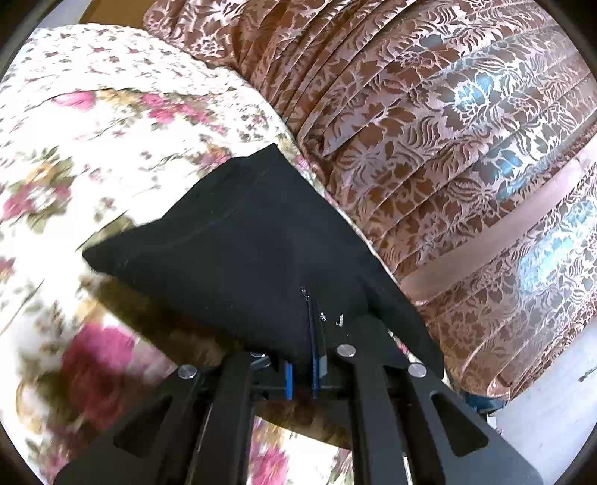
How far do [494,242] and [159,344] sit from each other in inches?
28.24

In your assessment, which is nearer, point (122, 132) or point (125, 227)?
point (125, 227)

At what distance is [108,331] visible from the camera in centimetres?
8.7

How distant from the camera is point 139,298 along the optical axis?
0.112 m

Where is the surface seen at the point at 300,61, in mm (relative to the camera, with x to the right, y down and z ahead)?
(7, -411, 373)

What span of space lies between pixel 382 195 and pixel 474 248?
12.14 inches

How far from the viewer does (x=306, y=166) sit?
0.512m

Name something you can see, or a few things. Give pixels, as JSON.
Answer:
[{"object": "black pants", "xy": [239, 239]}, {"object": "floral bedspread", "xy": [93, 123]}]

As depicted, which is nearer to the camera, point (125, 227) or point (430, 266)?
point (125, 227)

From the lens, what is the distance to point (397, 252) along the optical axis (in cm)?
60.1

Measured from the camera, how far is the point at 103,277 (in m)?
0.097

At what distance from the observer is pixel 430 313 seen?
2.349 ft

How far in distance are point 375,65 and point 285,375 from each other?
1.716ft

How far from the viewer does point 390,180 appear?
50.0 cm

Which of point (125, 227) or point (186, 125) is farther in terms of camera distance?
point (186, 125)

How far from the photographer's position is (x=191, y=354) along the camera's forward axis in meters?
0.121

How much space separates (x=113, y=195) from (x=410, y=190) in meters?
0.573

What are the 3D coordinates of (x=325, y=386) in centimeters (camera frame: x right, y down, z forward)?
(0.9, 4.5, 6.7)
